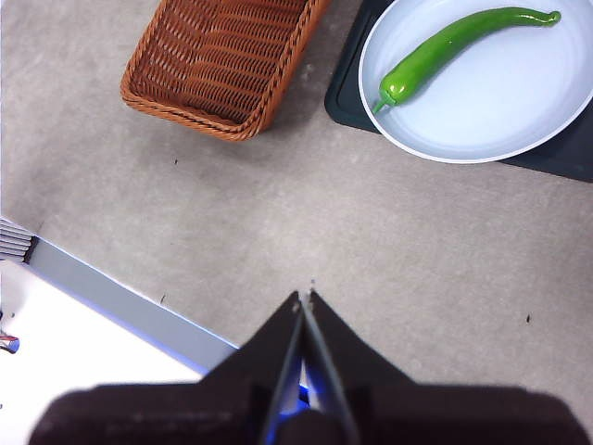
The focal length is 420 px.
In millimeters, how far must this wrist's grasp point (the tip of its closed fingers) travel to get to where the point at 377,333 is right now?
262

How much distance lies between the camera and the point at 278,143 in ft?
1.481

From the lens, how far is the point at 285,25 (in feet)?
1.556

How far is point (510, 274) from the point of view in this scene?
0.342 meters

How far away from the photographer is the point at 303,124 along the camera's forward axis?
44.6 centimetres

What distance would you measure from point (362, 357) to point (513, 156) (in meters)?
0.329

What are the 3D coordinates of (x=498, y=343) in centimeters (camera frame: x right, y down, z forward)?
(15.5, 9.7, 33.3)

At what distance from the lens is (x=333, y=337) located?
3.80 inches

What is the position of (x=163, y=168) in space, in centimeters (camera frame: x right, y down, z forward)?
(-16.8, -6.3, 50.0)

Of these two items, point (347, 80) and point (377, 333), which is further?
point (347, 80)

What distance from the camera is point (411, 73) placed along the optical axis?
376mm

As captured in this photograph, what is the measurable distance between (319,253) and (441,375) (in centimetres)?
14.9

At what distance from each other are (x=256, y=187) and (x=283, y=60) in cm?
13.1

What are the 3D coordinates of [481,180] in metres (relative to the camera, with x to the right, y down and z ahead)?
(0.156, -0.036, 0.368)

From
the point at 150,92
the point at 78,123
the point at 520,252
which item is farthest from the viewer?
the point at 78,123

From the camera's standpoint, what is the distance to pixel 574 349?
315 millimetres

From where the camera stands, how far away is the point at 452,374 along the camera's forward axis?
1.116 ft

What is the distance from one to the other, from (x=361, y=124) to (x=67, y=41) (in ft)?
1.613

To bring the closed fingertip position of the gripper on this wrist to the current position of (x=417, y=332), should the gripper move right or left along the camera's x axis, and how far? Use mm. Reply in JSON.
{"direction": "right", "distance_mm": 96}

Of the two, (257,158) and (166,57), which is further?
(166,57)

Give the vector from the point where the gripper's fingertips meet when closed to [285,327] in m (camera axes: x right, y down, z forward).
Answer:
(-0.005, -0.004, -0.021)

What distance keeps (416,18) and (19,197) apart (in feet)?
1.816

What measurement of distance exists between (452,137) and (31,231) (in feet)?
1.744

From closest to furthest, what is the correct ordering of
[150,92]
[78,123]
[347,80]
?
[347,80]
[150,92]
[78,123]

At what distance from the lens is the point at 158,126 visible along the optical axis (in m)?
0.518

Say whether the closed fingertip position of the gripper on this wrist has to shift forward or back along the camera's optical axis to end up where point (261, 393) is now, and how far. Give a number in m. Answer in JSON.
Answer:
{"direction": "back", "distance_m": 0.057}

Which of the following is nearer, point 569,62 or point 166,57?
point 569,62
